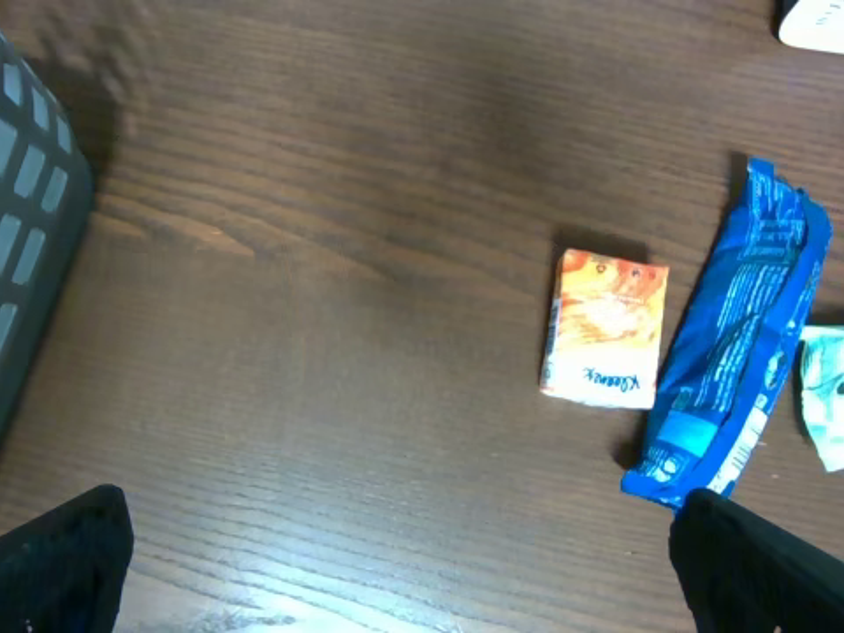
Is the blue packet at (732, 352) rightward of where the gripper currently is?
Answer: Yes.
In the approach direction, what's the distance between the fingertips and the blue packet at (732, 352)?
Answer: Around 178 millimetres.
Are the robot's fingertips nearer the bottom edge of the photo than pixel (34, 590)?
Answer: No.
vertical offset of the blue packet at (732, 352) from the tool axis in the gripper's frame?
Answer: Down: 68 millimetres.
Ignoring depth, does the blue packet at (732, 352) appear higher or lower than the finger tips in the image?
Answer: Higher.
